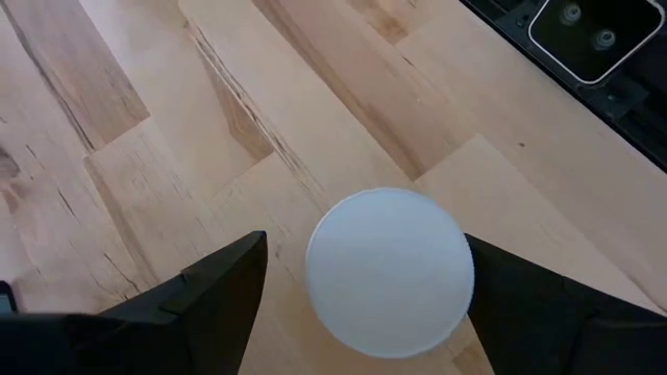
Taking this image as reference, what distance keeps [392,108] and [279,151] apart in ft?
0.204

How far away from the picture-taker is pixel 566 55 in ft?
0.516

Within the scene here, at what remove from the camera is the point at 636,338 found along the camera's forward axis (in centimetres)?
4.9

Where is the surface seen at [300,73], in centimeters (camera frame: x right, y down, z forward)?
(-1.9, -6.5, 18.6)

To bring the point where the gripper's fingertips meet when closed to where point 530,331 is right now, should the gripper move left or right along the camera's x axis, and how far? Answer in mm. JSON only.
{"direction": "right", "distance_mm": 31}

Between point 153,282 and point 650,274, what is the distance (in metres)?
0.222

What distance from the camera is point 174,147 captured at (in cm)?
17.9

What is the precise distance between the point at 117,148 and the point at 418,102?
6.43 inches

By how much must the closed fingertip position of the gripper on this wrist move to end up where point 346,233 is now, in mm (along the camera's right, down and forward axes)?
(-7, -7, -19)

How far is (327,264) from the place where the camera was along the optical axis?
89 millimetres

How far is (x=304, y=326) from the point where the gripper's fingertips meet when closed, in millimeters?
61

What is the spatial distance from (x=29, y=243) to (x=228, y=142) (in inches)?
4.44

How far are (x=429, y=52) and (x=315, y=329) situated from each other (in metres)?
0.153

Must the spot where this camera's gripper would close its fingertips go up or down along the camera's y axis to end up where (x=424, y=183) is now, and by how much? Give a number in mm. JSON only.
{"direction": "up", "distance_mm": 22}

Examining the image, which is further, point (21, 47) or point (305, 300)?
point (21, 47)

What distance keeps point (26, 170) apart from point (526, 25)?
0.930 ft

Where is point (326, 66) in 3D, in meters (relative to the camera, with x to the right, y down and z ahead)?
(-0.005, -0.069, 0.186)

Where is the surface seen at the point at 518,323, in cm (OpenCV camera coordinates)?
(4.0, 2.9, 7.4)

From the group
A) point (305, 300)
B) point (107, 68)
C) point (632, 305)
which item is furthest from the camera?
point (107, 68)

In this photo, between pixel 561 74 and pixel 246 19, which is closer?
pixel 561 74

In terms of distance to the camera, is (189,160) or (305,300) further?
(189,160)

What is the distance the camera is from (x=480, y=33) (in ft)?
0.603

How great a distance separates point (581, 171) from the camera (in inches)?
6.21

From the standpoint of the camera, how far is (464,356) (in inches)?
5.51

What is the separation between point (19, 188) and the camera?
180 mm

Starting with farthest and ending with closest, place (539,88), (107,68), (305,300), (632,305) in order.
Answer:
(107,68) > (539,88) > (305,300) > (632,305)

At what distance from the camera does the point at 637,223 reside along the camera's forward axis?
149 mm
